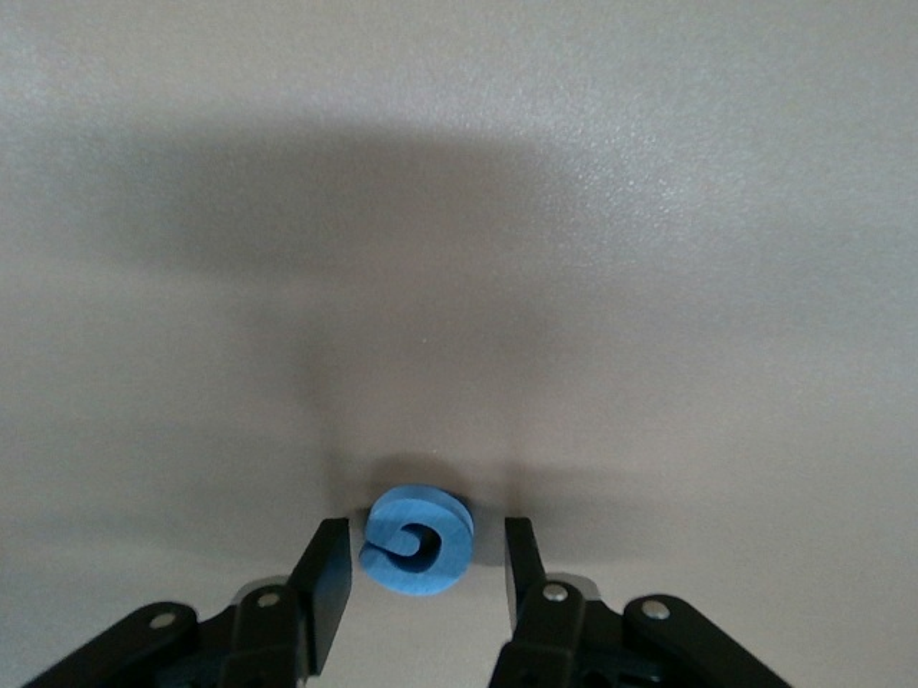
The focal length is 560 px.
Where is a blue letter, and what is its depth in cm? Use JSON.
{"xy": [416, 542], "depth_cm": 15.3}
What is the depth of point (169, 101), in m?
0.128
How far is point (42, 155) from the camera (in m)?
0.131
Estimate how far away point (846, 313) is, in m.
0.143
